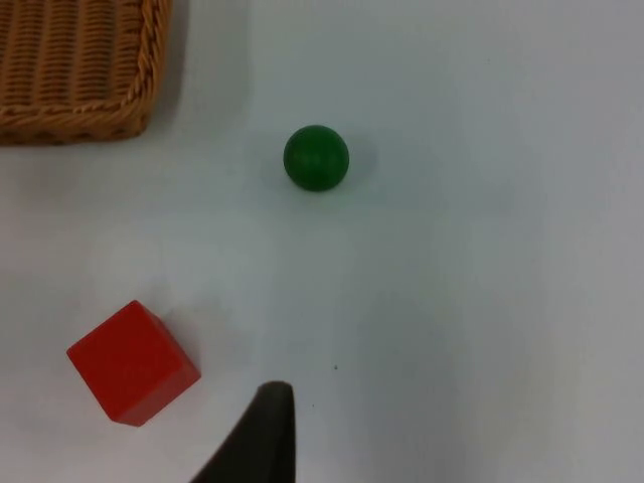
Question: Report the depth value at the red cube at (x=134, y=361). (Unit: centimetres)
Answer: approximately 34.1 cm

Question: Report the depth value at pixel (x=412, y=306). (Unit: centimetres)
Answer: approximately 39.9 cm

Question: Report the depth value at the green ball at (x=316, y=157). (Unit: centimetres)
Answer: approximately 39.6 cm

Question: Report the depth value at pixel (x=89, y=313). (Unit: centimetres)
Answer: approximately 40.0 cm

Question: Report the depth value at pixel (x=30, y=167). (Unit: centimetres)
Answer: approximately 43.8 cm

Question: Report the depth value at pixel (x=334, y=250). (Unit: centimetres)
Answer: approximately 41.3 cm

